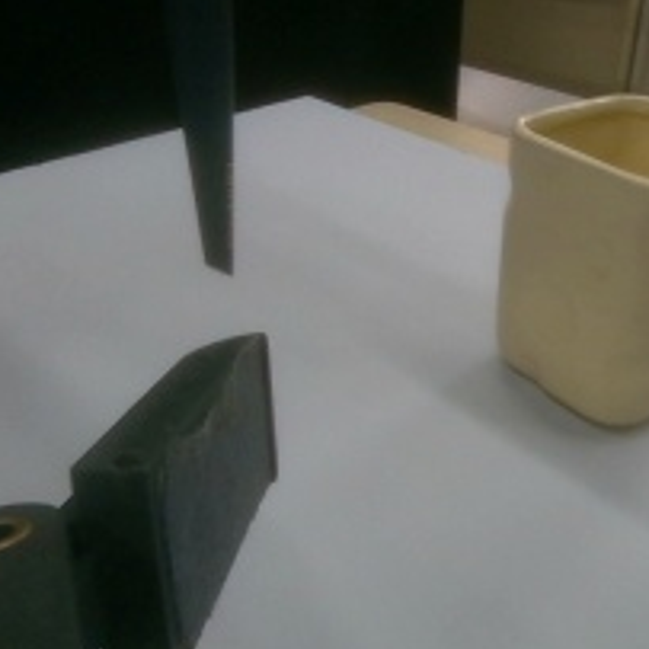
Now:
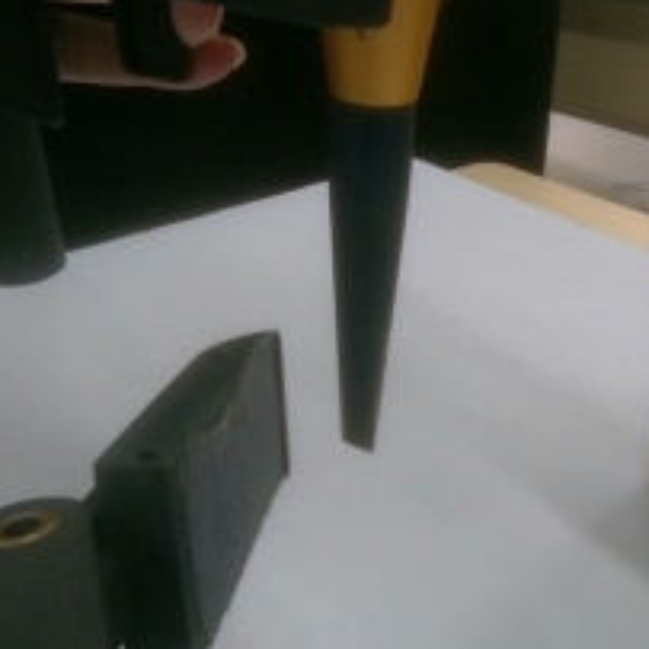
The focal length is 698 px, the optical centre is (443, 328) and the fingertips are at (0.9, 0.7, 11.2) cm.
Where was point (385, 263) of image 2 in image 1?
[222, 105]
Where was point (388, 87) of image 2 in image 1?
out of view
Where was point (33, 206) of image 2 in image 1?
out of view
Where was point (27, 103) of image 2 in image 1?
out of view
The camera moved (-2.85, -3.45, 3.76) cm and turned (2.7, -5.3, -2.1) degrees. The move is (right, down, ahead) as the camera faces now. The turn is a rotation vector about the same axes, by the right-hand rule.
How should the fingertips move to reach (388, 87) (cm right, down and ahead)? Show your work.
Same point in image 1: out of view, so can't triangulate
Estimated depth: about 13.0 cm
Right of the camera = (x - centre x) * depth / focal length = (388 - 443) * 13.0 / 698 = -1.0 cm
Down from the camera = (y - centre y) * depth / focal length = (87 - 328) * 13.0 / 698 = -4.5 cm
Offset = (right, down, depth) - fingertips = (-1.0, -4.5, 13.0) - (0.9, 0.7, 11.2) = (-1.9, -5.2, 1.8) cm
Would closing now pinch that exact spot? no
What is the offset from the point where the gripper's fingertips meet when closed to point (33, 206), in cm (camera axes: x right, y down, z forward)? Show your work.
Same point in image 1: out of view, so can't triangulate
Estimated depth: about 18.0 cm
Right of the camera = (x - centre x) * depth / focal length = (33 - 443) * 18.0 / 698 = -10.6 cm
Down from the camera = (y - centre y) * depth / focal length = (206 - 328) * 18.0 / 698 = -3.1 cm
Offset = (right, down, depth) - fingertips = (-10.6, -3.1, 18.0) - (0.9, 0.7, 11.2) = (-11.5, -3.8, 6.8) cm
Would closing now pinch that exact spot? no
